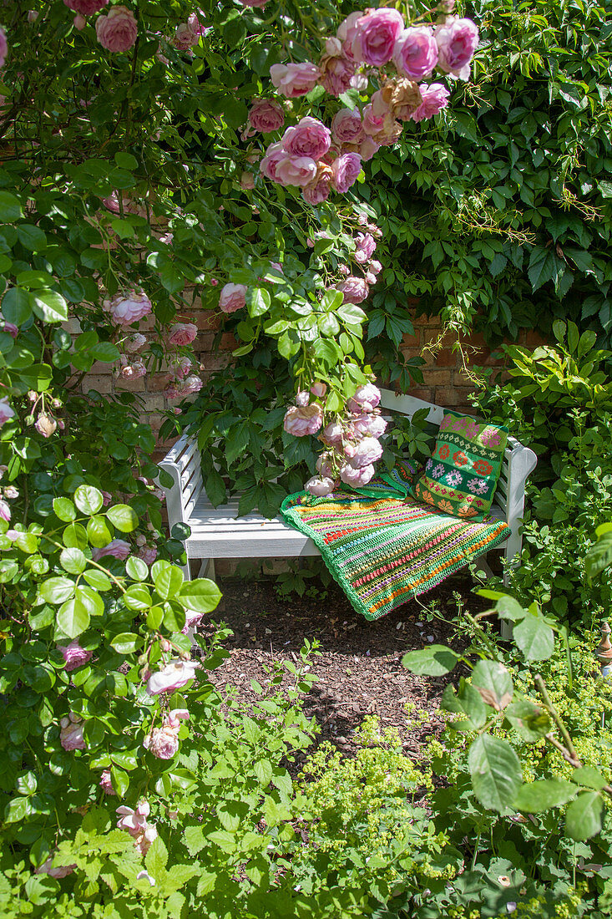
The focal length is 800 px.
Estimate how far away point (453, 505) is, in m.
2.805
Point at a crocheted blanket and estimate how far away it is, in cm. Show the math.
Pixel: (388, 540)
Edges: (285, 518), (508, 536)
Size in pixels = √((508 − 285)² + (536 − 518)²) = 224 px
Actual size ≈ 74.4 cm
Depth = focal length × actual size / size in pixels = 800 × 74.4 / 224 = 265.7 cm
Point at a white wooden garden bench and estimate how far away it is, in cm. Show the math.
Pixel: (283, 535)
Edges: (170, 520), (526, 478)
Size in pixels = √((526 − 170)² + (520 − 478)²) = 358 px
Actual size ≈ 119.4 cm
Depth = focal length × actual size / size in pixels = 800 × 119.4 / 358 = 266.8 cm
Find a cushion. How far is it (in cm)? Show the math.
Pixel: (462, 467)
Edges: (446, 513), (480, 422)
Size in pixels = √((480 − 446)² + (513 − 422)²) = 97 px
Actual size ≈ 34.3 cm
Depth = focal length × actual size / size in pixels = 800 × 34.3 / 97 = 282.9 cm
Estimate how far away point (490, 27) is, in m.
2.692
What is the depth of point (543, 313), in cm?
301.3
